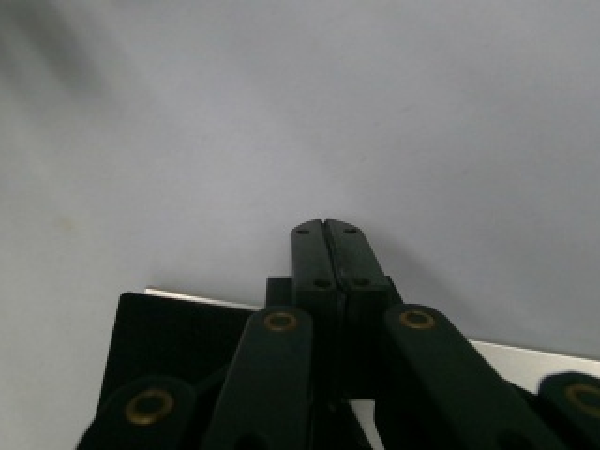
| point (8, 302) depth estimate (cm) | 13.1 |
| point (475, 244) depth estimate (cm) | 10.7 |
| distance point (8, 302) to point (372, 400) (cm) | 12.2 |
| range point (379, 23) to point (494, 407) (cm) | 11.2 |
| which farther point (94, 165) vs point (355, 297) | point (94, 165) |
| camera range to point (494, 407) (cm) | 5.1 |
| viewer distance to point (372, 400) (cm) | 7.9 |
